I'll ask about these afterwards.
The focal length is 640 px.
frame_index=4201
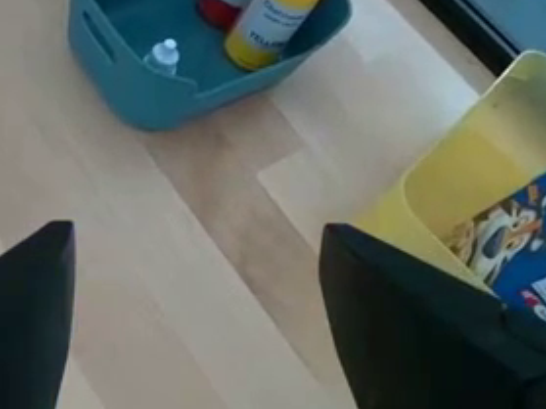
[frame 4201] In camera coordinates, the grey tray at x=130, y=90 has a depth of 0.314m.
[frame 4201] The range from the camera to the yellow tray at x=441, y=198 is 0.417m.
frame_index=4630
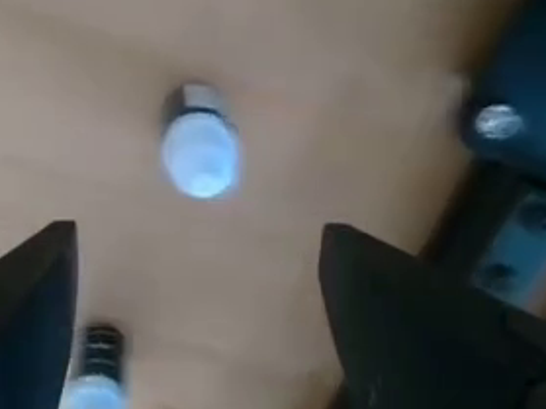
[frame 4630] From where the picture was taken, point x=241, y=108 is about 0.186m away.
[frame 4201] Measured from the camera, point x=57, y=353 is 0.089m away.
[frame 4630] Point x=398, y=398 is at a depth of 0.088m.
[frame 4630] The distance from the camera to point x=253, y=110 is 0.187m.
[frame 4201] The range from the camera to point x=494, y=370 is 0.070m.
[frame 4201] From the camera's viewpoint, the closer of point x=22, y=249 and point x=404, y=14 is point x=22, y=249.
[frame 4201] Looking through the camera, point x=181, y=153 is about 0.347m away.
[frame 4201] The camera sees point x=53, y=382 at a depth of 0.088m.
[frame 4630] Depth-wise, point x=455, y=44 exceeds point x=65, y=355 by 0.093m.
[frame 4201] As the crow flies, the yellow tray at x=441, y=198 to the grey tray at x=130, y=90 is 0.208m.
